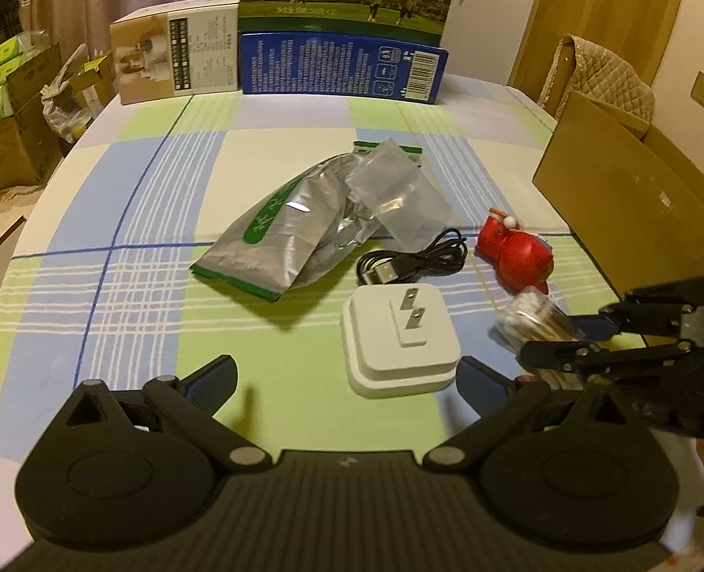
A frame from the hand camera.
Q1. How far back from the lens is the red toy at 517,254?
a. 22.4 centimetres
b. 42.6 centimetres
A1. a

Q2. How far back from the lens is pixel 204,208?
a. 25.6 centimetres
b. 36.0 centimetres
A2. a

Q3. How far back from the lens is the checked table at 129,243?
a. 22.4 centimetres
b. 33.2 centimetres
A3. a

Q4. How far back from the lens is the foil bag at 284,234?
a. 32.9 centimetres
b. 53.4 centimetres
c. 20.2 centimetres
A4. c

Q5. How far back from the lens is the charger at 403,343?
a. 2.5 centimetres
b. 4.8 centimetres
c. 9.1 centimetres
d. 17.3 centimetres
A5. d

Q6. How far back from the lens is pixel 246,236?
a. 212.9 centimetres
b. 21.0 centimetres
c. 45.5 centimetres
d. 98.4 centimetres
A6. b

